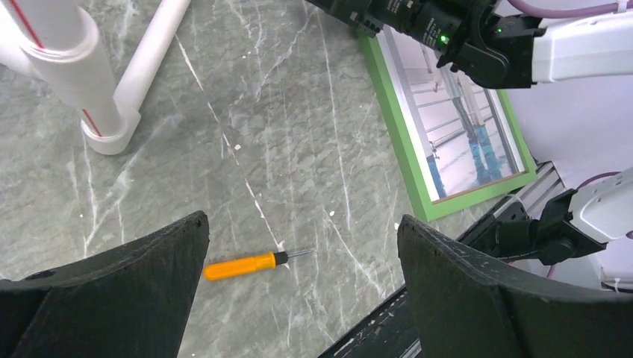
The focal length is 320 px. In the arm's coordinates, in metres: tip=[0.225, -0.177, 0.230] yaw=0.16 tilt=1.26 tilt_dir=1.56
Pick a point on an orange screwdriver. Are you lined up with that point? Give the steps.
Orange screwdriver: at (247, 265)
Where the gripper would land, going straight down: (209, 256)
Gap right in the image ~ 0.035 m
Gap up in the image ~ -0.008 m
Image right, in the arm's axes = (cos(yaw), sin(yaw)) = (cos(0.16), sin(0.16)) = (0.987, 0.159)
Image up, in the arm's axes = (-sin(yaw), cos(yaw)) = (-0.159, 0.987)
Move = gap right * image right + gap up * image up = 0.035 * (0.987, 0.159) + (-0.008) * (-0.159, 0.987) = (0.036, -0.002) m
New position = tip + move = (0.225, -0.177) + (0.036, -0.002) = (0.261, -0.179) m
Length of the move = sqrt(0.036**2 + (-0.002)**2) = 0.036 m
Lined up (within 0.02 m)? 0.036 >= 0.02, so no
